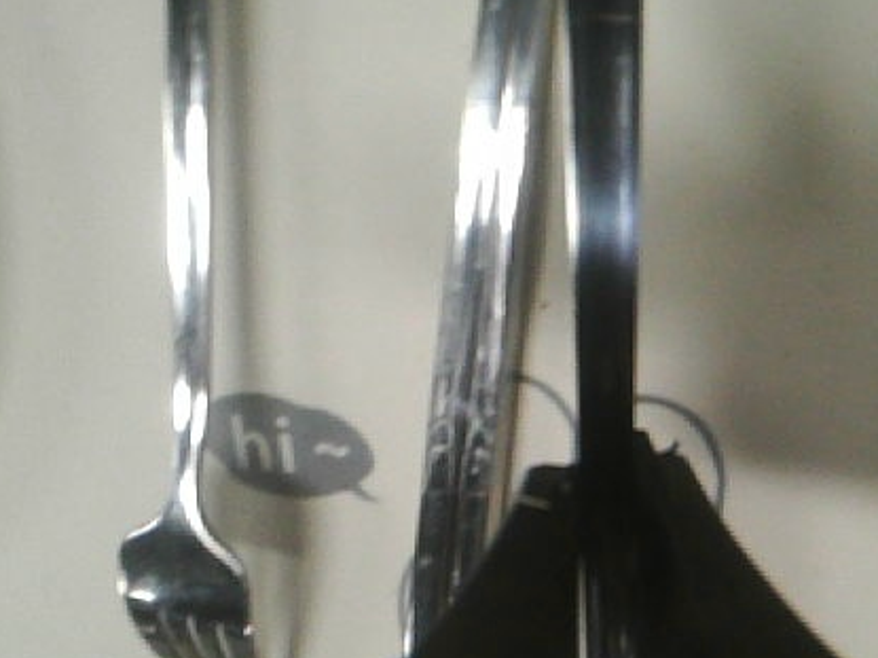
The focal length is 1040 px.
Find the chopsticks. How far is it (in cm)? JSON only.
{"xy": [491, 195], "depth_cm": 15.3}
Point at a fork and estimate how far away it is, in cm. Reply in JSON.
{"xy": [189, 305], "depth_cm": 17.3}
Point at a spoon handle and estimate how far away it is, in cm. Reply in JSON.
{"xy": [606, 195], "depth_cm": 9.8}
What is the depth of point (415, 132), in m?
0.15
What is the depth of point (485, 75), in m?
0.15
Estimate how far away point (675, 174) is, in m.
0.14
